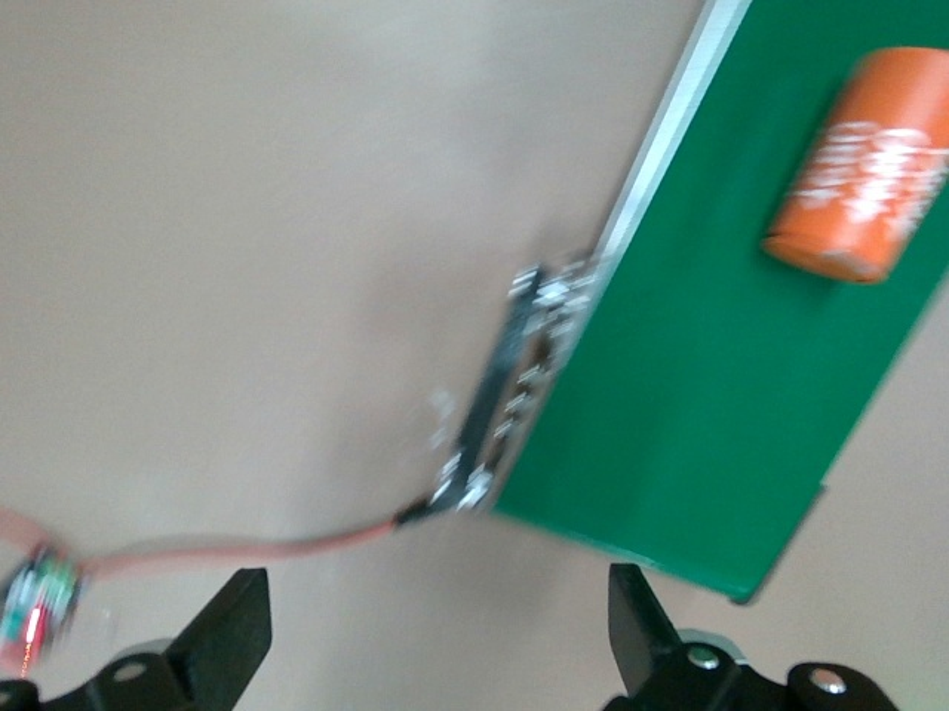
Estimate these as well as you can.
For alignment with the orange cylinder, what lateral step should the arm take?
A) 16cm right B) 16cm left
A)
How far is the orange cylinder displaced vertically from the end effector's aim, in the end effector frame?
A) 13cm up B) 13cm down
A)
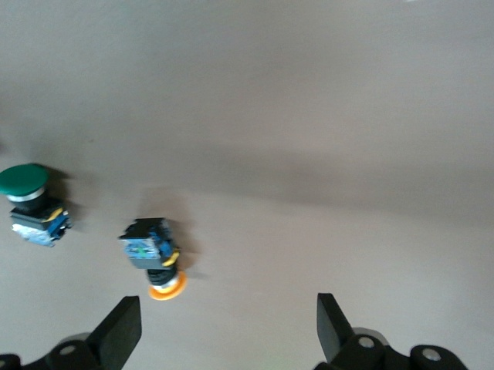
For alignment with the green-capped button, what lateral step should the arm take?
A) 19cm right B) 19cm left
B)
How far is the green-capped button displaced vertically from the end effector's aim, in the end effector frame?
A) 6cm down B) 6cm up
B)
